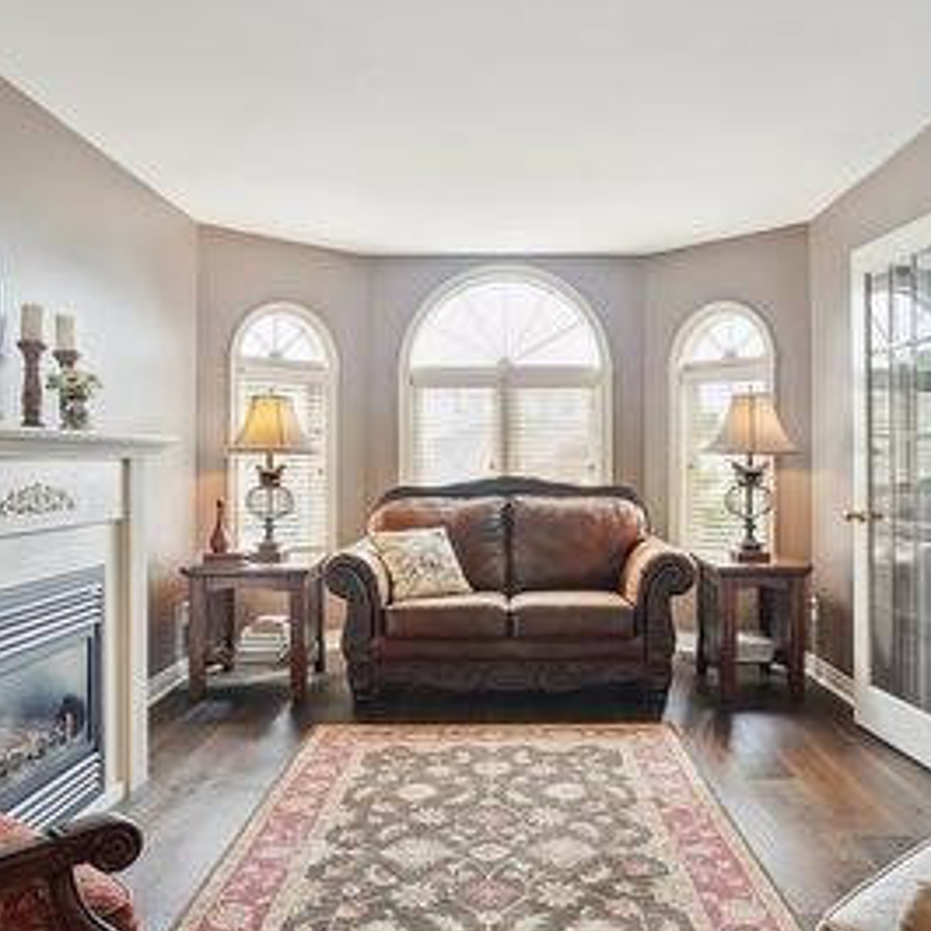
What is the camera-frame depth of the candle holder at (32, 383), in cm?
277.1
